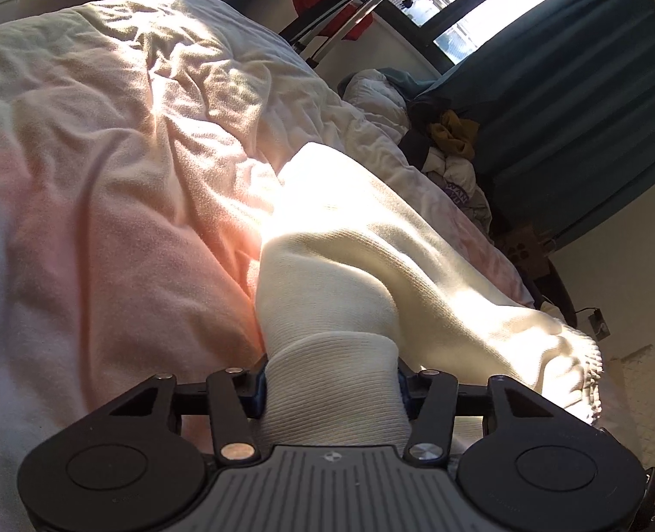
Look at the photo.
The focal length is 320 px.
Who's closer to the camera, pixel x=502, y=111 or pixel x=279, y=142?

Pixel x=279, y=142

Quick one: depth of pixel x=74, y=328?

11.9 centimetres

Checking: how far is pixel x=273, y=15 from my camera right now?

121.9 centimetres

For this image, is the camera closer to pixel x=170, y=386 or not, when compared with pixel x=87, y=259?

Yes

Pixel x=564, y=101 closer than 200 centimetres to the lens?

Yes

